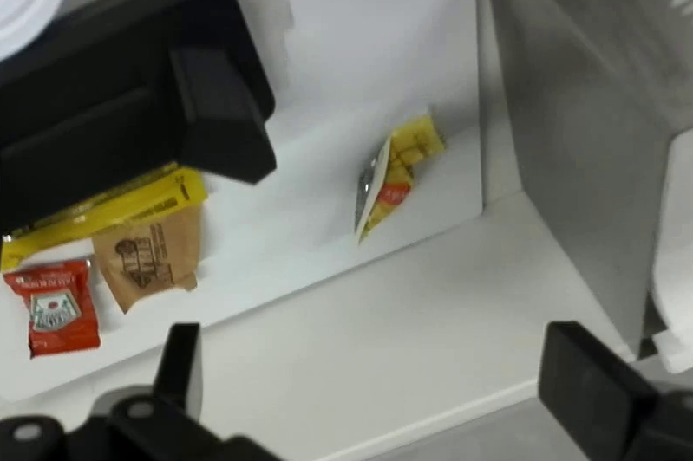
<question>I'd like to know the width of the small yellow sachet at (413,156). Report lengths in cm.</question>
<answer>2.2 cm.</answer>
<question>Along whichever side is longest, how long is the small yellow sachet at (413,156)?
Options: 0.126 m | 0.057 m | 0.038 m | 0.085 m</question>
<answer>0.057 m</answer>
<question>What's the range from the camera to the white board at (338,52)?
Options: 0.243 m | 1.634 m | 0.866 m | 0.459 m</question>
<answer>0.243 m</answer>
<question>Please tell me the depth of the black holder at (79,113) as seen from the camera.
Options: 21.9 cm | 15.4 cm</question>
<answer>21.9 cm</answer>
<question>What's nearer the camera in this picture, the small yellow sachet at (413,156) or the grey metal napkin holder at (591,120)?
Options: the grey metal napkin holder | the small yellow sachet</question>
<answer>the grey metal napkin holder</answer>
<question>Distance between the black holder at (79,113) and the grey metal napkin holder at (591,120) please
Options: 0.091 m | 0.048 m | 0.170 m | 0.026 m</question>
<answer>0.170 m</answer>
